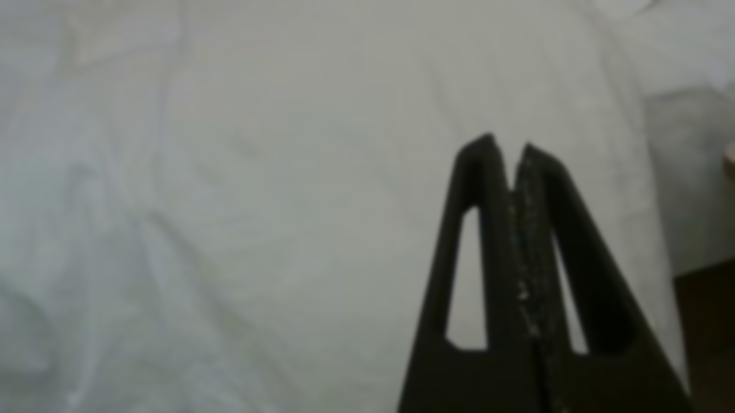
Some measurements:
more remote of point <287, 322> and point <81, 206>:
Point <81, 206>
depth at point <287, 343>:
434 mm
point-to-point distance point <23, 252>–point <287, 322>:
222 mm
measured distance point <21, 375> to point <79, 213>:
131 mm
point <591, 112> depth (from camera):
460 mm
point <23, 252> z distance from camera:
511 mm
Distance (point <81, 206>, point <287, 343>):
204 mm
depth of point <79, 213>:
512 mm
